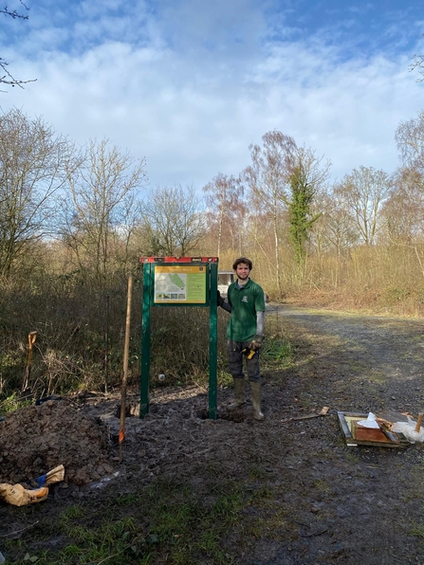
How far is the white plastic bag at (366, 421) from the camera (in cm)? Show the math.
Edges: (357, 424), (378, 424)
True span ~ 24.0 cm
Apparent span = 378 - 357 = 21 px
Focal length ~ 390 px
Depth = focal length * true span / apparent span = 390 * 24.0 / 21 = 445.7 cm
